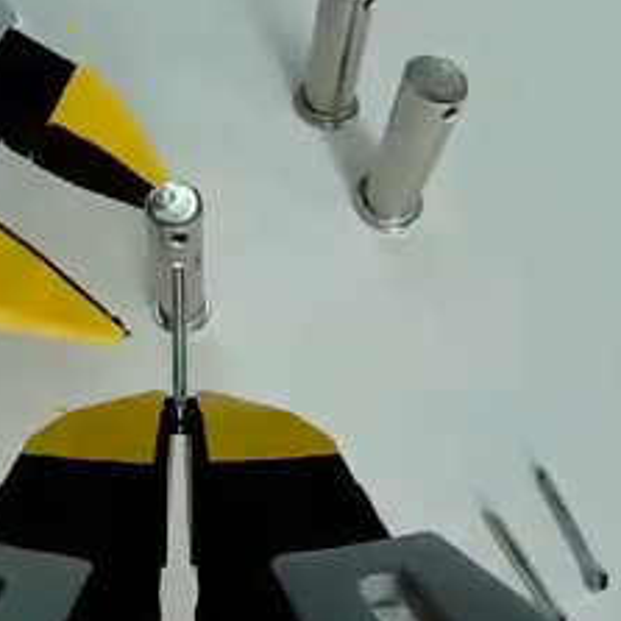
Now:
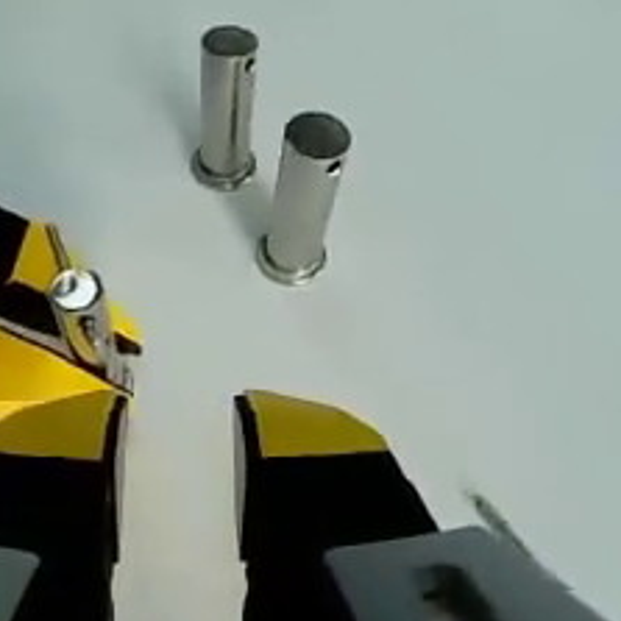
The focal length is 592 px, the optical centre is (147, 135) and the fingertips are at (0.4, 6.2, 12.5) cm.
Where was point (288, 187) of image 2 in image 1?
[399, 129]
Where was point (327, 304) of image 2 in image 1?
[420, 256]
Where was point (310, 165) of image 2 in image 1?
[427, 108]
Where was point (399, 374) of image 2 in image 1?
[481, 336]
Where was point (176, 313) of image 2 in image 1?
[271, 246]
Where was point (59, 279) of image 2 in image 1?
[159, 190]
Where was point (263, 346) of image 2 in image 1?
[353, 292]
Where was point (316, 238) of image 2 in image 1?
[416, 187]
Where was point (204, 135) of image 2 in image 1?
[311, 71]
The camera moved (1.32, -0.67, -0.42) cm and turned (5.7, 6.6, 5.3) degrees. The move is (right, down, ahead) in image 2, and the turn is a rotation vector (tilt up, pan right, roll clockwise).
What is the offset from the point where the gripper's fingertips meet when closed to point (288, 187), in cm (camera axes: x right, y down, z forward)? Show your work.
Match in image 1: (399, 129)
Lens distortion: too large to triangulate
Depth by eye ≈ 17.4 cm
Right of the camera ≈ 4.3 cm
Down from the camera ≈ 1.6 cm
Offset = (right, down, depth) − fingertips = (4.3, 1.6, 17.4) − (0.4, 6.2, 12.5) = (3.9, -4.6, 4.9) cm
Between the fingers? no
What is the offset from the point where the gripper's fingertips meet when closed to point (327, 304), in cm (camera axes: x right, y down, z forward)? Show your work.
Match in image 1: (420, 256)
Lens distortion: too large to triangulate
Depth by eye ≈ 19.6 cm
Right of the camera ≈ 6.4 cm
Down from the camera ≈ 6.0 cm
Offset = (right, down, depth) − fingertips = (6.4, 6.0, 19.6) − (0.4, 6.2, 12.5) = (6.0, -0.2, 7.1) cm
Between the fingers? no
